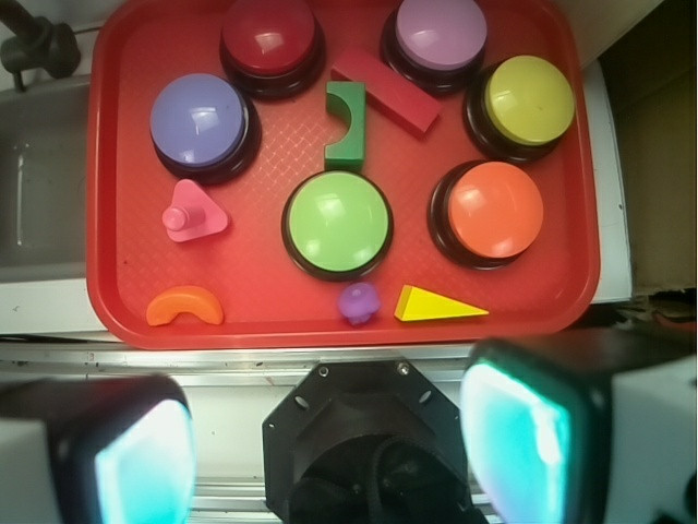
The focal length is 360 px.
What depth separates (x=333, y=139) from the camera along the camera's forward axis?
0.955 feet

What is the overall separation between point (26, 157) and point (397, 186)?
0.323m

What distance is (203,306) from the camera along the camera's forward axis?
271 mm

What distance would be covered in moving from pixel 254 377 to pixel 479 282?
0.638ft

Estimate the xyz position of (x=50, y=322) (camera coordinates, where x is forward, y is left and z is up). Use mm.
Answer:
(287, 236, -46)

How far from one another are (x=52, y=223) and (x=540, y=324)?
408mm

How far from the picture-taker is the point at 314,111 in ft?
0.957

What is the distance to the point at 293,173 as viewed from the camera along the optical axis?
289mm

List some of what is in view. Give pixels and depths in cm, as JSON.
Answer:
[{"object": "pink button", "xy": [442, 33], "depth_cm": 26.6}, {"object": "pink peg toy", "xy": [193, 213], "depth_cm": 26.4}, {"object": "lavender-blue button", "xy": [199, 121], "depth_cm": 25.6}, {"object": "red tray", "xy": [121, 317], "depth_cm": 27.3}, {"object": "orange crescent", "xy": [187, 309], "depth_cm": 27.1}]

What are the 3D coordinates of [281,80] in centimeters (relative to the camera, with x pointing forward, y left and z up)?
(27.6, 3.9, 14.6)

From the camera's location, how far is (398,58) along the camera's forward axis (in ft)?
0.913

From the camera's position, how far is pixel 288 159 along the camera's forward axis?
0.289 m

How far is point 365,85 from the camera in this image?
28.0 cm

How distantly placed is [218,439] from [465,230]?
0.248 metres

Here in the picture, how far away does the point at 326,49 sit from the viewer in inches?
11.55
